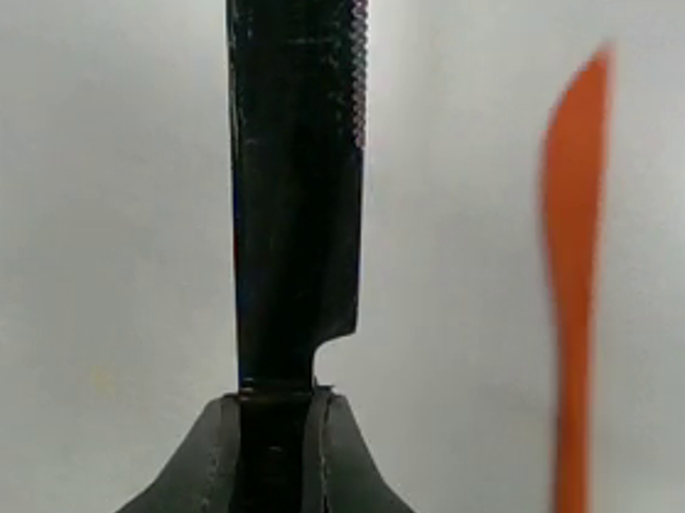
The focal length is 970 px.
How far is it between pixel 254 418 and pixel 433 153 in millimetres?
121

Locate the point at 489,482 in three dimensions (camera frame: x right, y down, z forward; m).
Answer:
(0.037, 0.056, 0.240)

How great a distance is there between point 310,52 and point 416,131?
0.123 metres

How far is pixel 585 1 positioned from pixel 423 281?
2.95 inches

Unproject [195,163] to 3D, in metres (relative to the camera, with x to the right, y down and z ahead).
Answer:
(-0.037, -0.023, 0.241)

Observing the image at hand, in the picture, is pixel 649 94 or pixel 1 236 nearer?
pixel 649 94

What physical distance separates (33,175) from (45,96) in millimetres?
20

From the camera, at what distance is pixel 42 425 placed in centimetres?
25.3

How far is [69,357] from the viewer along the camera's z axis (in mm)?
250

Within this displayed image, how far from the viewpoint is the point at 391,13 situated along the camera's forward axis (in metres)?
0.232

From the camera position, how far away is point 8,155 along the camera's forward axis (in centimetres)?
24.7

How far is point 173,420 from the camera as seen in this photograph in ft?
0.816

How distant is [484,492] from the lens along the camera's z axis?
0.241 m

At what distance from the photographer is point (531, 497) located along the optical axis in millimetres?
239

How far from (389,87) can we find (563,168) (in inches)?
1.79

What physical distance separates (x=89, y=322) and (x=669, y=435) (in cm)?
14.7

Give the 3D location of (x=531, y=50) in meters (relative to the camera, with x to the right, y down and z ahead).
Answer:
(0.044, -0.048, 0.229)

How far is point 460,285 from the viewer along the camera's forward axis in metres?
0.236

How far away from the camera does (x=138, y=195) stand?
0.244 m
